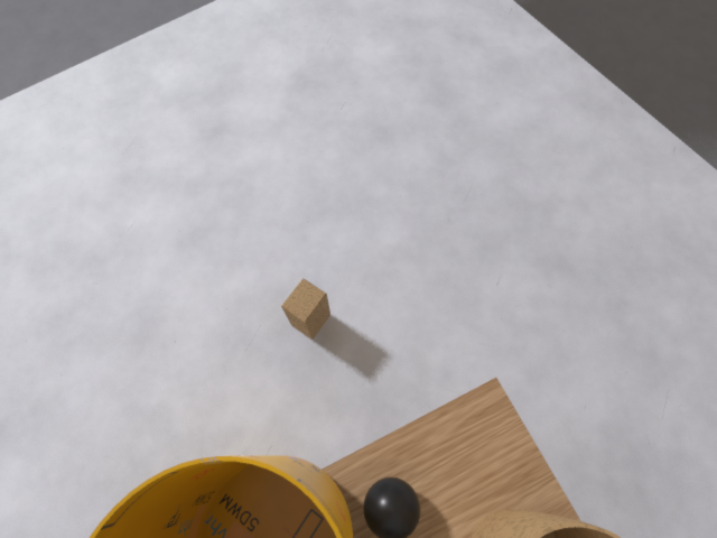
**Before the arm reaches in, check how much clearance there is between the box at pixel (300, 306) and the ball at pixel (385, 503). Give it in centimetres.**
11.8

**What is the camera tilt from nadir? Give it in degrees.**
22

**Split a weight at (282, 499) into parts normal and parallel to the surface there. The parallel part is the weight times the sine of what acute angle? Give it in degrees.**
0

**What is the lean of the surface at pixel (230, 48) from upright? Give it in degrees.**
90

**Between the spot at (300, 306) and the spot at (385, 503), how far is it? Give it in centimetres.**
14.4

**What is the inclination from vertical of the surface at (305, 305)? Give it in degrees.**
90

